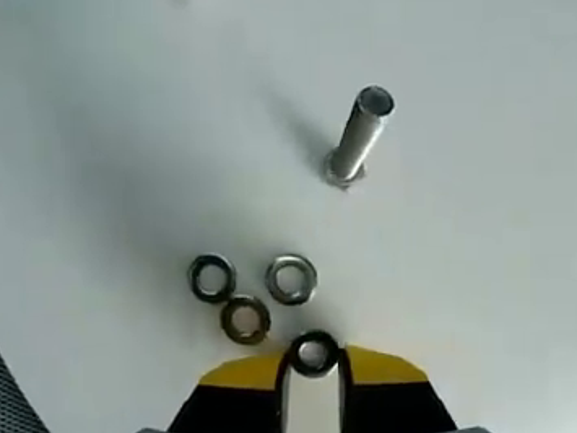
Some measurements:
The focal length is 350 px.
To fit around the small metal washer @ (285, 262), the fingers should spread 1.9 centimetres.
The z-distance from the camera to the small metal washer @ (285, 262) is 12.7 centimetres.
